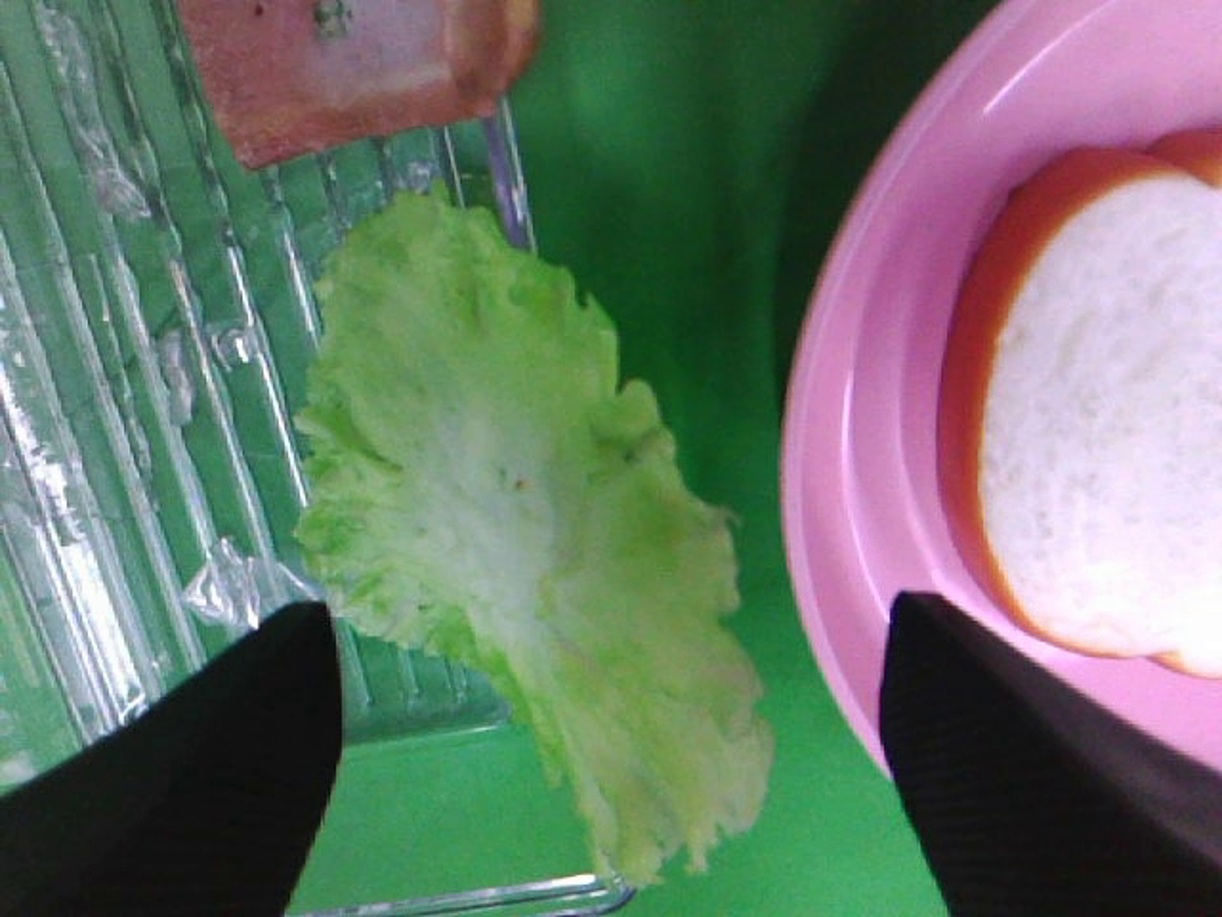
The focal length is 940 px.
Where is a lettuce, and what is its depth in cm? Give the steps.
Position in the image: (503, 520)
Opposite edges: (339, 248), (706, 850)
Apparent span = sqrt((706 - 339)**2 + (850 - 248)**2) = 705 px
Real span ~ 11.5 cm
Depth = focal length * real span / apparent span = 940 * 11.5 / 705 = 15.3 cm
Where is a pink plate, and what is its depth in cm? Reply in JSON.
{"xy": [1054, 75], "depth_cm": 16.1}
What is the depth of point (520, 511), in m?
0.150
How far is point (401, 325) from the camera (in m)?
0.159
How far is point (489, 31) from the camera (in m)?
0.148
